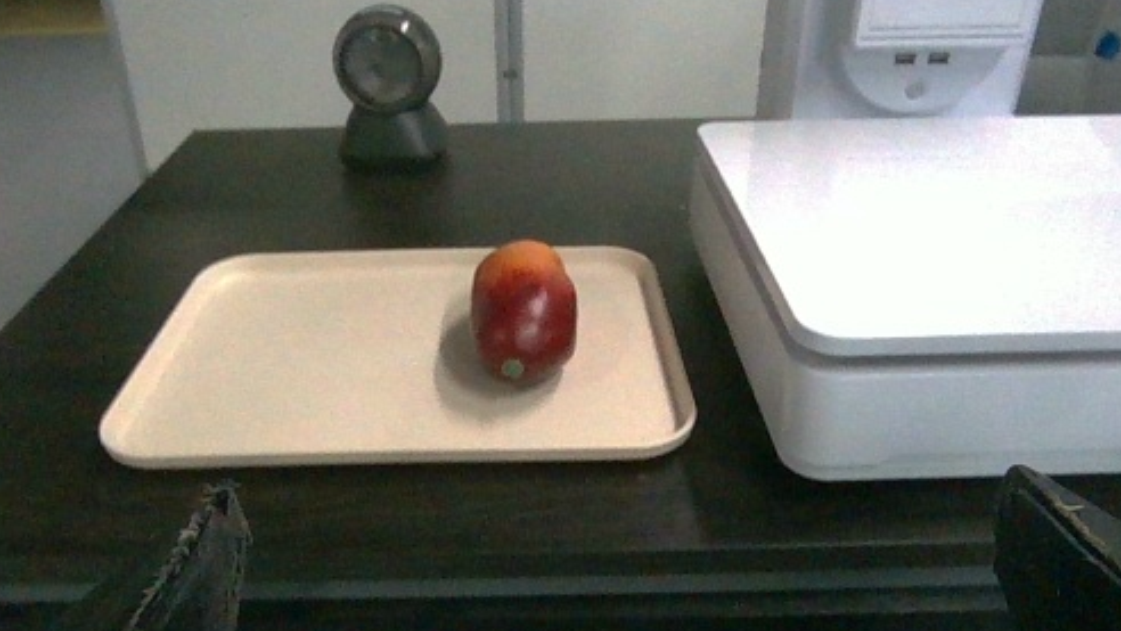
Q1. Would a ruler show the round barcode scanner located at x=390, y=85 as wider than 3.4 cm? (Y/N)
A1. Y

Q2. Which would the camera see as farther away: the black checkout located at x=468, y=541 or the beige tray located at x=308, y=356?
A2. the beige tray

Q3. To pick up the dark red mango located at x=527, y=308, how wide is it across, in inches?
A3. about 2.3 in

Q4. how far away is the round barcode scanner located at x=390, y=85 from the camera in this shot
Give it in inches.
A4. about 31.0 in

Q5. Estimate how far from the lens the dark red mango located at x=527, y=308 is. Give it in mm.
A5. about 487 mm

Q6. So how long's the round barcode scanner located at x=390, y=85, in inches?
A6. about 5.3 in

